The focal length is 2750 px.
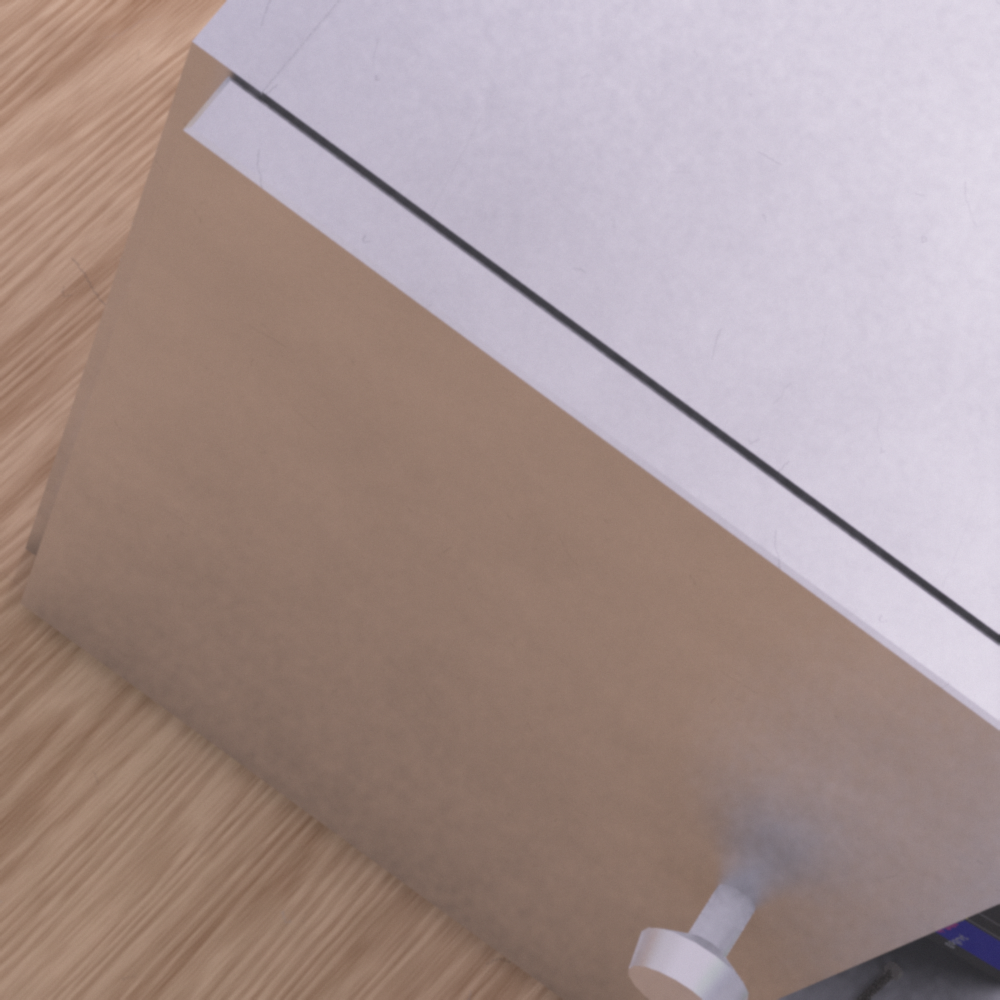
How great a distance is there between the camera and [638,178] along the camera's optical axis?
1.654 feet

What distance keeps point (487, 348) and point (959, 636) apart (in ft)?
0.324

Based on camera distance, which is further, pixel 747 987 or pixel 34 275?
pixel 34 275

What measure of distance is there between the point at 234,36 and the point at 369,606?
0.162 m

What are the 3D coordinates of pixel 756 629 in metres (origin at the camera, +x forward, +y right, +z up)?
(0.512, 0.048, -0.024)

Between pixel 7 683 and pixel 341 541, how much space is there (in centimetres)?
19.2

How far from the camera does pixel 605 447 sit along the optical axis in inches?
19.23

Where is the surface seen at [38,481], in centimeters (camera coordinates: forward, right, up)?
(77.1, -12.9, 0.5)

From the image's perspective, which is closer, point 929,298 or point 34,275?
point 929,298

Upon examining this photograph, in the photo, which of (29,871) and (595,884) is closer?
(595,884)

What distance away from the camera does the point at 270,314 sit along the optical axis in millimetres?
523

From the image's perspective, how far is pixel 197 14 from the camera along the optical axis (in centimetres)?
83.0

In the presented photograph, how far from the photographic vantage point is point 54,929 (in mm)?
732

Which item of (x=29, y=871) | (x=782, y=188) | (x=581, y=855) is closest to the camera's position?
(x=782, y=188)

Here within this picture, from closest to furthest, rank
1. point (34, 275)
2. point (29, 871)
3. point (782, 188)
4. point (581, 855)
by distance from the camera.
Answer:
point (782, 188) < point (581, 855) < point (29, 871) < point (34, 275)

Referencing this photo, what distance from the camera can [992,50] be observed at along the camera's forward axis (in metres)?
0.534

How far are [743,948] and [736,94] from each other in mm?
225

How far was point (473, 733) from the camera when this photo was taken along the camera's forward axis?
0.637 metres

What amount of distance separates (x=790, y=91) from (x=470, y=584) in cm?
12.4

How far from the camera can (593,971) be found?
0.725 m

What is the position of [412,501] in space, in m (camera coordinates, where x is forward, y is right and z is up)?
(0.554, -0.018, 0.000)

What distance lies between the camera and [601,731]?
23.33 inches

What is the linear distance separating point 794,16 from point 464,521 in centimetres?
11.8
